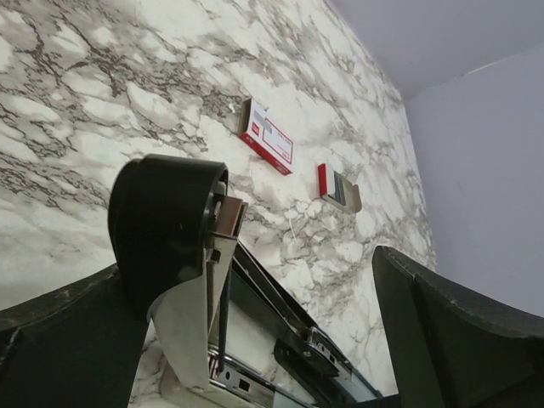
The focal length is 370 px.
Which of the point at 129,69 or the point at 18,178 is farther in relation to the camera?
the point at 129,69

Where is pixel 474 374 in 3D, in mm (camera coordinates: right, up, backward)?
(41, -34, -72)

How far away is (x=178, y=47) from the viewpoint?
27.8 cm

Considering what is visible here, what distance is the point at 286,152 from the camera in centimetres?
34.6

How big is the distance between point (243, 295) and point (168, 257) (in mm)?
162

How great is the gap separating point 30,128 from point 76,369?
13.6 cm

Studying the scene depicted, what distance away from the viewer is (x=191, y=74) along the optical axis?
28.2 cm

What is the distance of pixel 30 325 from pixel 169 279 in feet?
0.098

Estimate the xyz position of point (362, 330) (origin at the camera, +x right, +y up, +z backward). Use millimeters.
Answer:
(102, -142, -408)

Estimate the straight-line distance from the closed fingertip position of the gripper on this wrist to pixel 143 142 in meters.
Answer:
0.126

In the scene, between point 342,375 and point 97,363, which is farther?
point 342,375

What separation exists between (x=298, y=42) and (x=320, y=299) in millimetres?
316

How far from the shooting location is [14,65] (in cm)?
17.9

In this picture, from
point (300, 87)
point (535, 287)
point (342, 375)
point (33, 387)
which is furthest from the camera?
point (535, 287)

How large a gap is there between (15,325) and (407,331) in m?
0.099

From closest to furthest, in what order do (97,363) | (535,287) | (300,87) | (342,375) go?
(97,363) < (342,375) < (300,87) < (535,287)

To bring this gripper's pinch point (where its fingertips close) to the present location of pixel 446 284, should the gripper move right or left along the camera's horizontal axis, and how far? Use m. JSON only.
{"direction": "right", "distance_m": 0.050}

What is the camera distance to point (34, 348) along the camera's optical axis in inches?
2.87

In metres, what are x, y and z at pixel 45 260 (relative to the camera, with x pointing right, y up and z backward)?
(-0.102, -0.026, -0.169)

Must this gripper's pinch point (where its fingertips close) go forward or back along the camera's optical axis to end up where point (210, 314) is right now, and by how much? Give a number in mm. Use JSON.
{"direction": "back", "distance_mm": 36}

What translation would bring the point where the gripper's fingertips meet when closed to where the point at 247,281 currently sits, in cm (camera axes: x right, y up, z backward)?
(-1.4, -2.9, -8.6)

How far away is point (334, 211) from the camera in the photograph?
0.425 metres

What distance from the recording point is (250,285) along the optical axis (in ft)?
0.779

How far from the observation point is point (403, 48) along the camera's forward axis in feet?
2.450

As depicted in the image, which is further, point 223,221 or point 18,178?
point 18,178

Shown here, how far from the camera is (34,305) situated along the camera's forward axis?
0.288 feet

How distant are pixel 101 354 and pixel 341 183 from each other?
36.8cm
